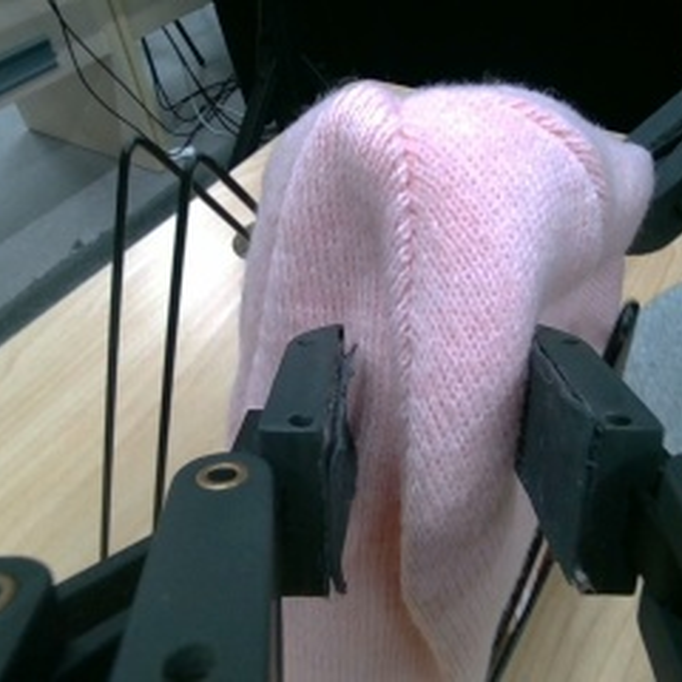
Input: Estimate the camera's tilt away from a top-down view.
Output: 43 degrees
